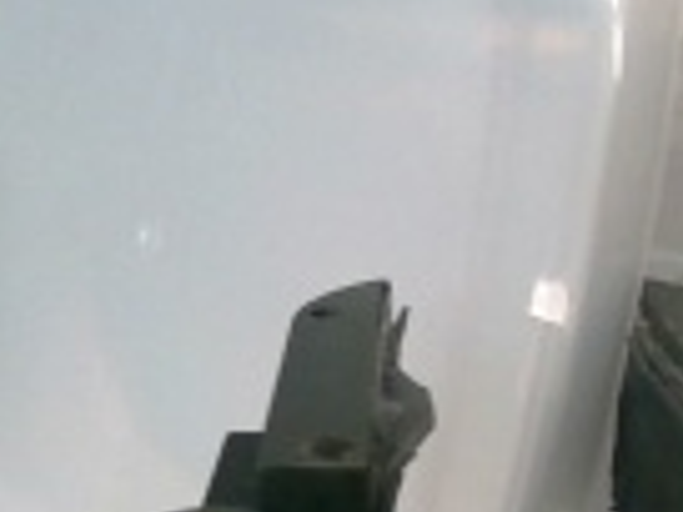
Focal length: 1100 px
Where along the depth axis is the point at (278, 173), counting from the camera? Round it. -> about 14 centimeters
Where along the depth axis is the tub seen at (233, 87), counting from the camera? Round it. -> about 14 centimeters
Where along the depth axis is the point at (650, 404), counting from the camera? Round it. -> about 9 centimeters
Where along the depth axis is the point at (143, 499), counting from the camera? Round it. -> about 17 centimeters
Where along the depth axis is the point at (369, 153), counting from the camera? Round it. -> about 12 centimeters
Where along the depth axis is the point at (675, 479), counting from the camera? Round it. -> about 8 centimeters
